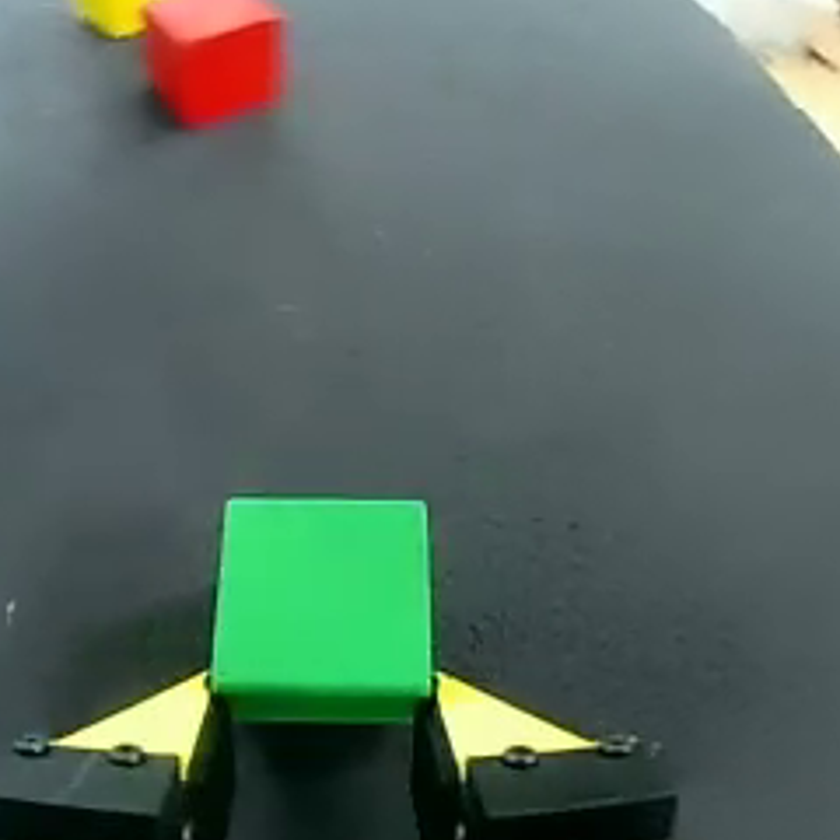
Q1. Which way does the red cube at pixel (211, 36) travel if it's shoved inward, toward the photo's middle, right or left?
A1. Right.

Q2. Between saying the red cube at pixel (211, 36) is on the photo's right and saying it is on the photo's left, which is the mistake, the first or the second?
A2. The first.

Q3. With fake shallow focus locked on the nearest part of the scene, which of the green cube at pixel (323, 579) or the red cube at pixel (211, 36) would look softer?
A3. The red cube.

